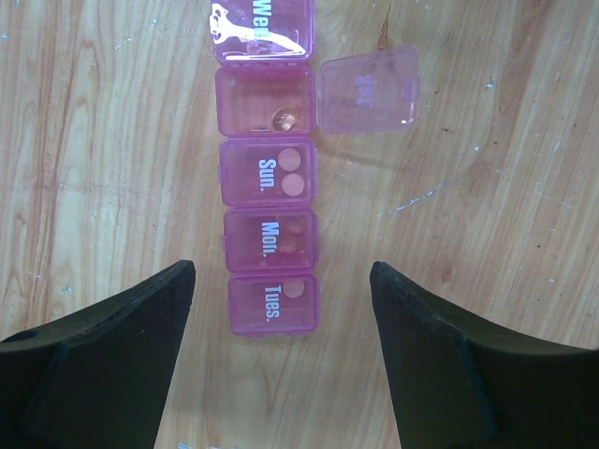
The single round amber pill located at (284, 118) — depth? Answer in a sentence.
The photo places the single round amber pill located at (284, 118) at a depth of 16.1cm.
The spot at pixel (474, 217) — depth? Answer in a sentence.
The photo places the spot at pixel (474, 217) at a depth of 18.0cm.
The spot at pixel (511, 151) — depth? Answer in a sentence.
The photo places the spot at pixel (511, 151) at a depth of 17.6cm.
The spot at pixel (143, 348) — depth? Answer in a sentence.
The photo places the spot at pixel (143, 348) at a depth of 10.2cm.
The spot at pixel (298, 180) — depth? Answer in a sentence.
The photo places the spot at pixel (298, 180) at a depth of 15.0cm.
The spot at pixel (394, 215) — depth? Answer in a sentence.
The photo places the spot at pixel (394, 215) at a depth of 17.8cm.
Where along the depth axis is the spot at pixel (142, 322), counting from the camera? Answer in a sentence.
In camera coordinates, the spot at pixel (142, 322) has a depth of 10.1cm.
